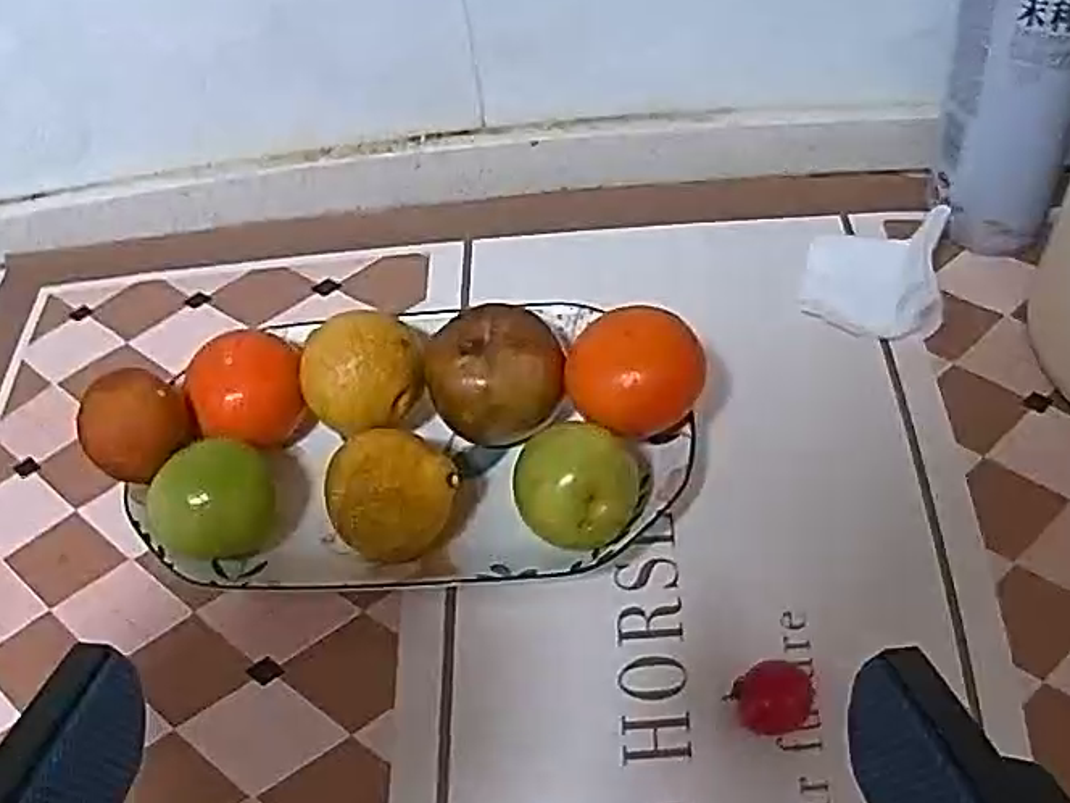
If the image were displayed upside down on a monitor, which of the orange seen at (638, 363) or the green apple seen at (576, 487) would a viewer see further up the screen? the green apple
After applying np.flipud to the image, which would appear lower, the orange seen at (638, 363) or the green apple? the orange
